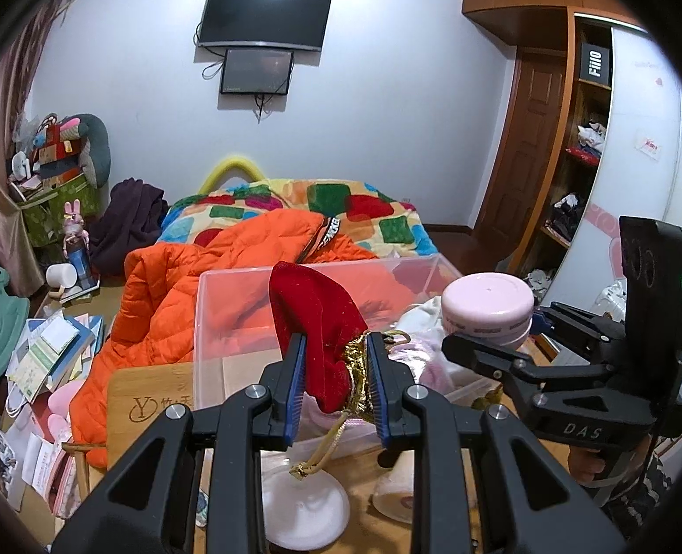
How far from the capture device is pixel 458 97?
1637 millimetres

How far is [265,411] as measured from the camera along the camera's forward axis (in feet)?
0.240

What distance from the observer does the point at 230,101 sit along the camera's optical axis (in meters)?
1.239

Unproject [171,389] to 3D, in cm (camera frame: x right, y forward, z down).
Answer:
(-14.9, 18.9, 10.0)

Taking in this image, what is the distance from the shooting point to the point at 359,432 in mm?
130

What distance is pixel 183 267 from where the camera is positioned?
34.6 cm

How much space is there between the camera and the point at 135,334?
0.330 metres

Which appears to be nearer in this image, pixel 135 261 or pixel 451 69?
pixel 135 261

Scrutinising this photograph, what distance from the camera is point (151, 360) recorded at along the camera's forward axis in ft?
0.807

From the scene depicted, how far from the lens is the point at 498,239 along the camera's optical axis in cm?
212.3

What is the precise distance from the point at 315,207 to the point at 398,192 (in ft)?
4.295

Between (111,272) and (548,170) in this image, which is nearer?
(111,272)

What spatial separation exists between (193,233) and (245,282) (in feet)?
1.743

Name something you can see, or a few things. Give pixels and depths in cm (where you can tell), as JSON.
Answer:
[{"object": "clear plastic bin", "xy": [233, 296]}, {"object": "orange jacket", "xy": [171, 296], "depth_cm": 30.3}, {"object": "wooden desk", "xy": [360, 471], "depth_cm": 16.8}, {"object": "tape roll", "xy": [394, 493], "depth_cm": 11.9}, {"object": "red velvet pouch", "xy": [316, 327], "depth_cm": 11.7}]

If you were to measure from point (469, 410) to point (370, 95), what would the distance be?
74.34 inches

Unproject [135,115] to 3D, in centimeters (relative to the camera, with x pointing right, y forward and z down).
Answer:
(-121.5, 102.3, -95.2)

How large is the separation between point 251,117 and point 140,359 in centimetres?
150.8

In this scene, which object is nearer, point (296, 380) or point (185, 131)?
point (296, 380)
